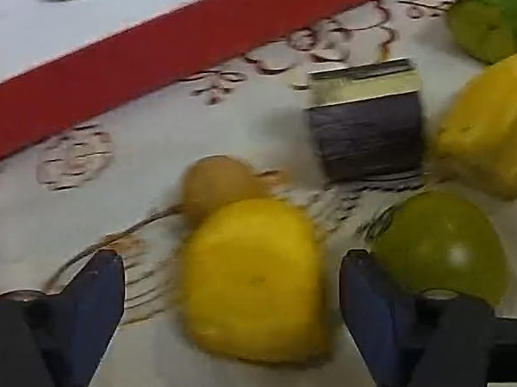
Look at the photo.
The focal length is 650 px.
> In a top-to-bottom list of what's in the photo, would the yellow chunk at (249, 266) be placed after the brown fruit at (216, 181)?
Yes.
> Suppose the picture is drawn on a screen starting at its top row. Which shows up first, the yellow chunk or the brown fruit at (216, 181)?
The brown fruit.
